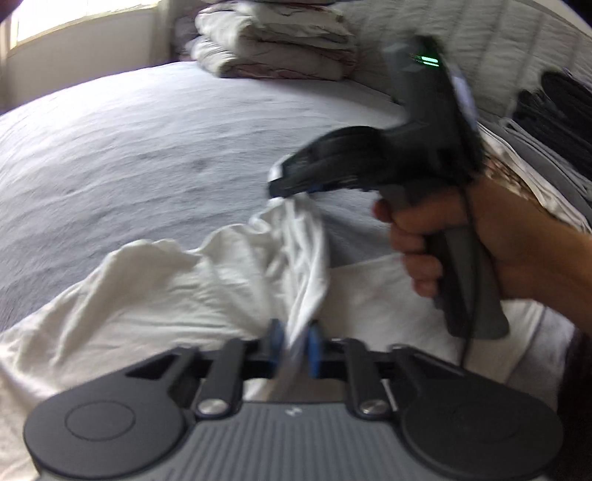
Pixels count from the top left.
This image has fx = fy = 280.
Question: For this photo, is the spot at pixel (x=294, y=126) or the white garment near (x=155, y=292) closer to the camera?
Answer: Of the spot at pixel (x=294, y=126) and the white garment near (x=155, y=292), nearest the camera position is the white garment near (x=155, y=292).

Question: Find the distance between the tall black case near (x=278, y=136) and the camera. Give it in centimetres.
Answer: I can't answer that: there isn't a tall black case in the photo.

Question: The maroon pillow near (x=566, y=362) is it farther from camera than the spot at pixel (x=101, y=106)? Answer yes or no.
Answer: I'd need a view that shows the maroon pillow, and this one doesn't.

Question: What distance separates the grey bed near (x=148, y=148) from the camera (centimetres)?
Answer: The distance between the lens and the grey bed near (x=148, y=148) is 33 cm.

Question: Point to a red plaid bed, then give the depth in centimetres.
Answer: I can't spot any red plaid bed.

